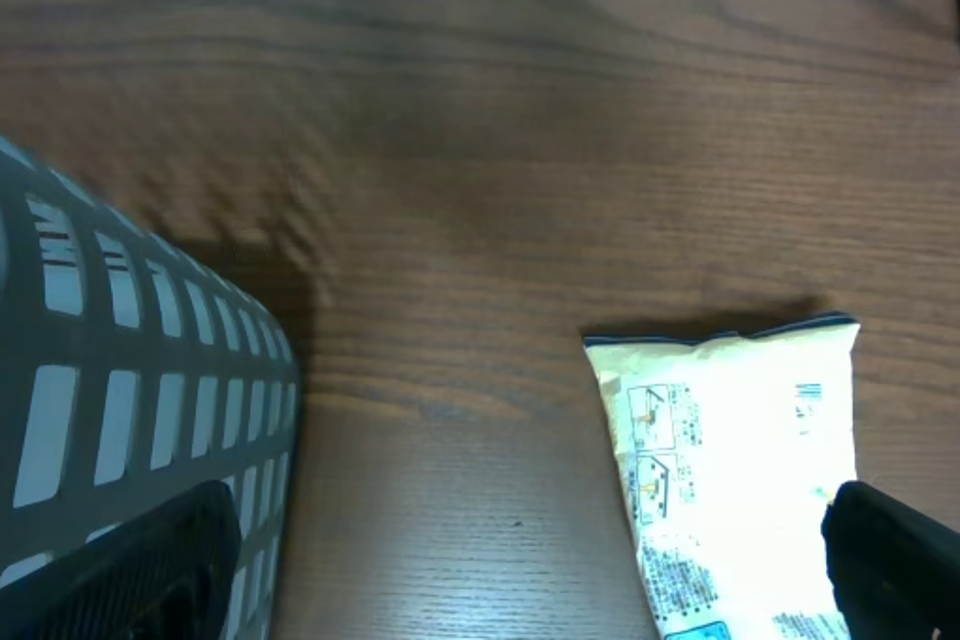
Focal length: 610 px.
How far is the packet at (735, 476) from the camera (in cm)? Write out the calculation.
Real span ≈ 11.4 cm
Endpoints: (620, 476), (855, 476)
Span in the image = 855 - 620 = 235 px
Depth = focal length × real span / span in the image = 610 × 11.4 / 235 = 29.6 cm
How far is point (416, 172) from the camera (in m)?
0.345
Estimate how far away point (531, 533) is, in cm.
31.7
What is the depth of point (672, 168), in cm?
34.6
